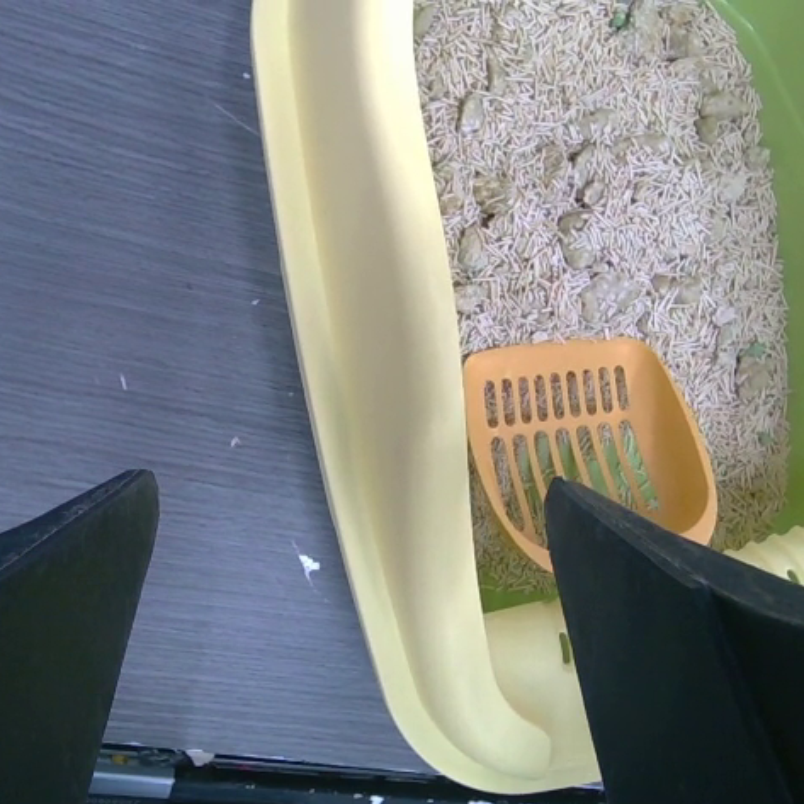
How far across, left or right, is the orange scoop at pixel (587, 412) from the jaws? 4.4 inches right, roughly.
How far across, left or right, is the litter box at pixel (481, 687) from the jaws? 1.8 inches right, roughly.
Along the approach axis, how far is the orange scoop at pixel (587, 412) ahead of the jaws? About 4.8 inches, forward only.
